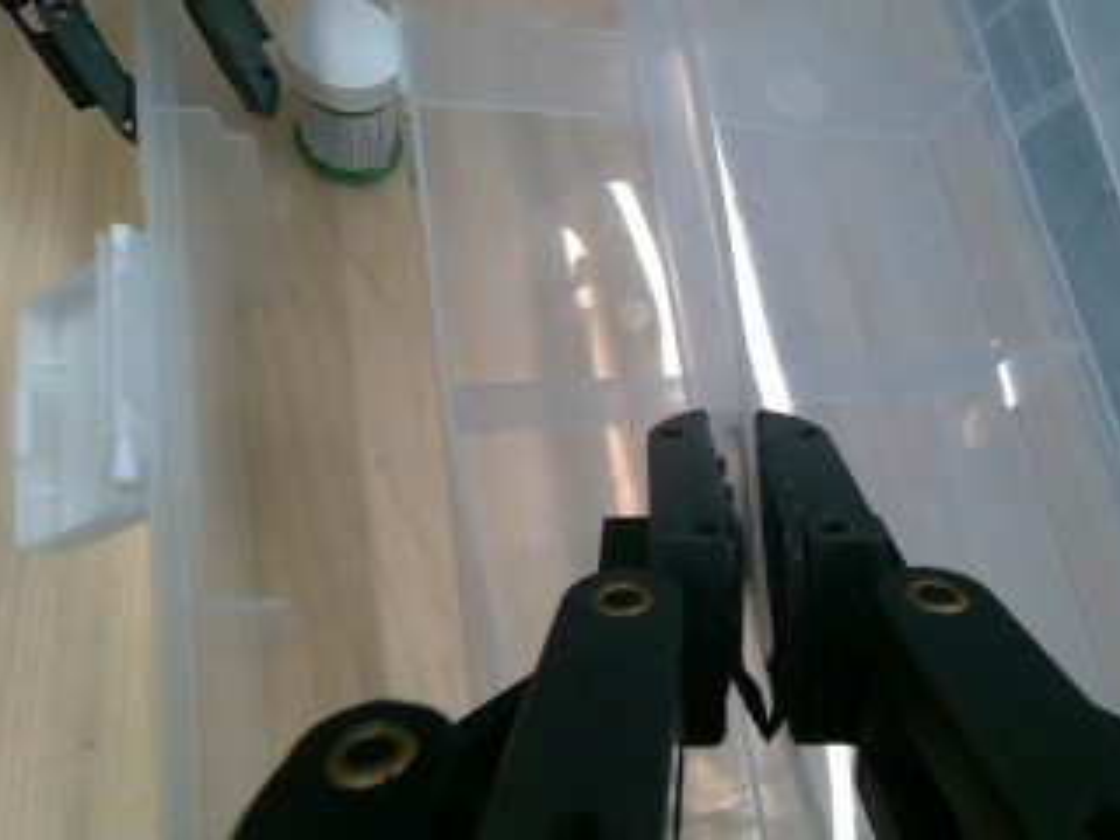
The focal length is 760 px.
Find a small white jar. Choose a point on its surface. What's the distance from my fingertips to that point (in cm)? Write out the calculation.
Where the fingertips would meet: at (727, 465), depth ≈ 11.2 cm
Small white jar: at (341, 47), depth ≈ 25.7 cm
Forward = object depth - fingertip depth = 25.7 - 11.2 = 14.5 cm
Right of the fingertips ≈ -12.0 cm
Down from the fingertips ≈ -13.4 cm
Distance = sqrt(forward^2 + right^2 + down^2) = sqrt(14.5^2 + (-12.0)^2 + (-13.4)^2) = 23.1 cm
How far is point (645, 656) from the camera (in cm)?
6.4
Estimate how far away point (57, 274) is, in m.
0.256
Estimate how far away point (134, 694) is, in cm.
22.8
